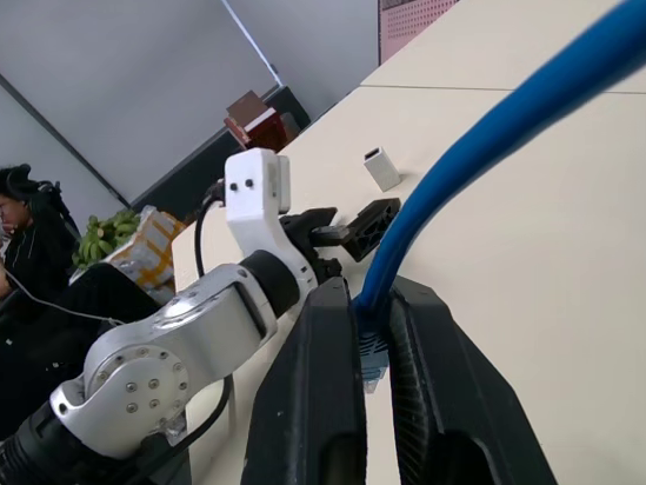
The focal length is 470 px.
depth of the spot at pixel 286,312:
31.4 cm
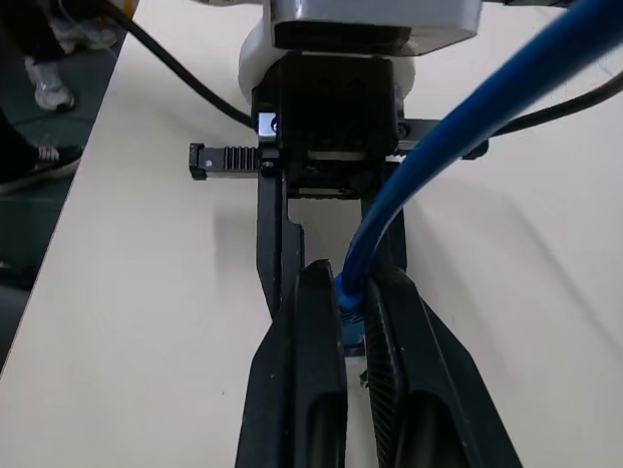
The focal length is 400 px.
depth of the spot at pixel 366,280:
8.1 cm
